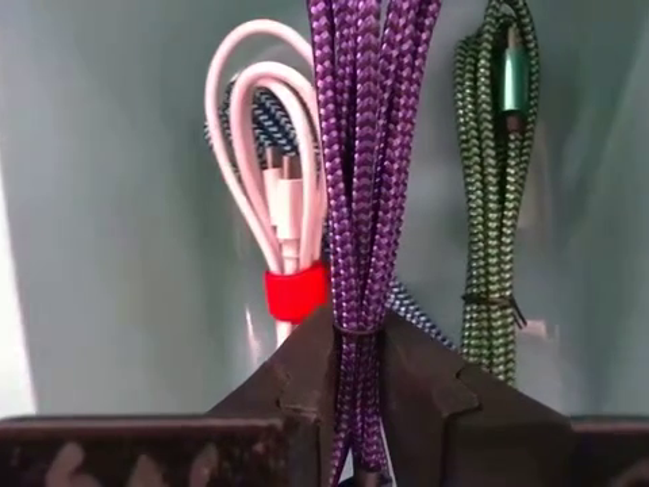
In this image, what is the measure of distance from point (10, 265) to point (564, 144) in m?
0.159

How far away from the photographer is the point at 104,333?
0.399 feet

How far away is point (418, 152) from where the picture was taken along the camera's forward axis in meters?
0.157

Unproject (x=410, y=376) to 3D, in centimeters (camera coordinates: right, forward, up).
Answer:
(1.5, 7.5, -2.3)

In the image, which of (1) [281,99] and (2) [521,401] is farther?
(1) [281,99]

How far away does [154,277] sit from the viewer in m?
0.141

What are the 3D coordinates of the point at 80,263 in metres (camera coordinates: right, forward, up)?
(-0.067, 0.117, -0.005)

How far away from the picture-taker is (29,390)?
0.103 m

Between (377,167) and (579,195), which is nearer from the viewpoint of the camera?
(377,167)

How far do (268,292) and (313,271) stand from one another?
17 mm

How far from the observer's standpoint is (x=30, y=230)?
10.6 cm

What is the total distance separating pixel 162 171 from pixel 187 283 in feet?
0.131

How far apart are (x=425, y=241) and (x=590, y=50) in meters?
0.075

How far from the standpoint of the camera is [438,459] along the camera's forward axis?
0.065 metres

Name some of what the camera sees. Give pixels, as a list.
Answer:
- green braided cable (494, 177)
- red tie (296, 292)
- blue-white braided cable (264, 115)

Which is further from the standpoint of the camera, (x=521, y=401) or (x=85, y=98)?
(x=85, y=98)

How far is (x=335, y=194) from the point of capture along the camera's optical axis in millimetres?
82

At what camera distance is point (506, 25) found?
12.4 cm
